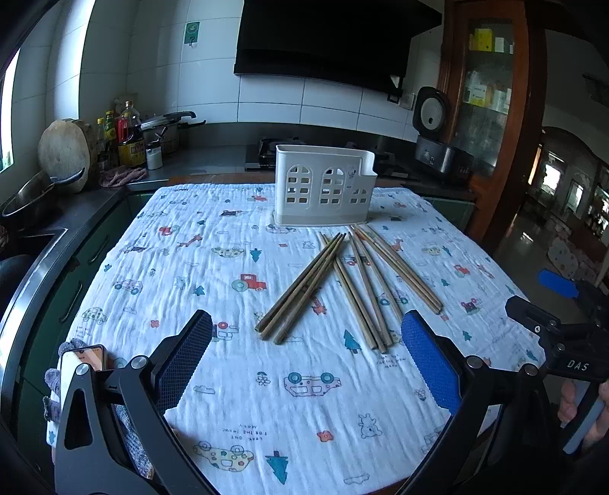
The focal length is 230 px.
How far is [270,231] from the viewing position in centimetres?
42.6

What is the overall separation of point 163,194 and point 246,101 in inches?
30.65

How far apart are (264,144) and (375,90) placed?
0.71m

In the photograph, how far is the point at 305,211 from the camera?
1.440 feet

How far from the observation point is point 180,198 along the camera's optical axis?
0.51 metres

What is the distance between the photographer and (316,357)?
22.9cm

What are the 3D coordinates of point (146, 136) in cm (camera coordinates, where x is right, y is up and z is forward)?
(-70.9, 48.3, 77.1)

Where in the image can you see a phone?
(94,358)

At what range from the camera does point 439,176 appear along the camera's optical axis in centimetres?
101.4

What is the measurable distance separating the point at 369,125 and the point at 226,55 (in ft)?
2.94

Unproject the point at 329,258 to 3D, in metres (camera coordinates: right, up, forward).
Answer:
(0.034, -0.018, 0.355)

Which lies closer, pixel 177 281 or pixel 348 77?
pixel 177 281

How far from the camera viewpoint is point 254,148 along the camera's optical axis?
1030mm

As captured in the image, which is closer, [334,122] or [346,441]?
[346,441]

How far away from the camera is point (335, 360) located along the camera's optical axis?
228 mm

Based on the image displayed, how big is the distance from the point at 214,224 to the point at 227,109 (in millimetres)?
914

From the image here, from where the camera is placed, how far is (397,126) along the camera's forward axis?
1.24 meters

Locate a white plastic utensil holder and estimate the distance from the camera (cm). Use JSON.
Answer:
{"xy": [323, 187], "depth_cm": 41.5}

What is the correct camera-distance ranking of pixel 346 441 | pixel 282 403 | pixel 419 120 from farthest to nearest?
pixel 419 120
pixel 282 403
pixel 346 441

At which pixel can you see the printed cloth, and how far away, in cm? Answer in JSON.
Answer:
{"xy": [190, 274], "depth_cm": 30.7}
